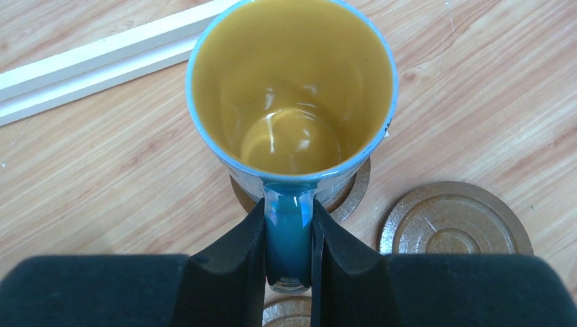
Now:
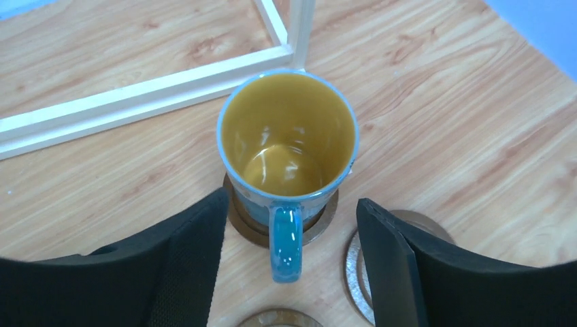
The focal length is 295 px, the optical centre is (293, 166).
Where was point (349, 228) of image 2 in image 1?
[385, 202]
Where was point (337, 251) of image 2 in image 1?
[369, 230]
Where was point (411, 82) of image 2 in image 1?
[469, 14]
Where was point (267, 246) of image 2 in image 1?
hidden
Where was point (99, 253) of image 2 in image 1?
on the gripper
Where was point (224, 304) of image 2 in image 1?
hidden
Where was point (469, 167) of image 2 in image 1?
[543, 125]
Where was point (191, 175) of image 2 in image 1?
[195, 142]
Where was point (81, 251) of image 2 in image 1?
[81, 229]
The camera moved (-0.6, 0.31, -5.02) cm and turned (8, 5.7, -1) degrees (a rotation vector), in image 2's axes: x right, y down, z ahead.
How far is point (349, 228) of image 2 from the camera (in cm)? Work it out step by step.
Match in image 1: (385, 202)
Lens distortion: small
With the camera's turn undone = (385, 202) rotated by (-8, -5.7, 1) degrees = (355, 245)
Parallax in y = 245 - 228 = 17 px
Pixels from centre = 245 - 166 = 79 px
Depth = (focal length * move down - pixels from centre * move ahead) / parallax = (295 * 0.31 - 79 * (-5.02)) / 17 = (91.45 - (-396.58)) / 17 = 488.03 / 17 = 28.7 cm
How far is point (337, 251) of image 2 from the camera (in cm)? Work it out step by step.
Match in image 1: (369, 230)
Lens distortion: small
With the camera's turn undone = (369, 230) rotated by (-8, -5.7, 1) degrees = (339, 274)
Parallax in y = 274 - 251 = 23 px
Pixels from centre = 274 - 166 = 108 px
Depth = (focal length * move down - pixels from centre * move ahead) / parallax = (295 * 0.31 - 108 * (-5.02)) / 23 = (91.45 - (-542.16)) / 23 = 633.61 / 23 = 27.5 cm
